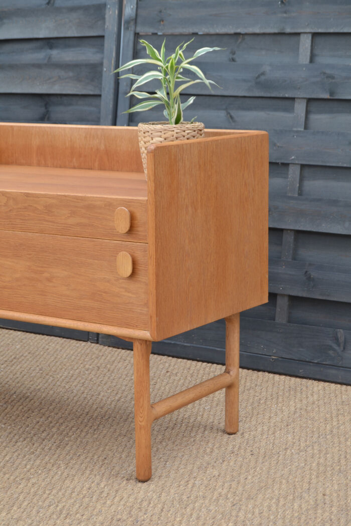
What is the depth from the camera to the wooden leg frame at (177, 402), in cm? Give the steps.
Edge pixels: (143, 340), (146, 481)
Real span across the line of sight ≈ 30.7 cm
Span in pixels = √((146 − 143)² + (481 − 340)²) = 141 px
Focal length ≈ 1140 px
Depth = focal length × real span / span in pixels = 1140 × 30.7 / 141 = 248.2 cm
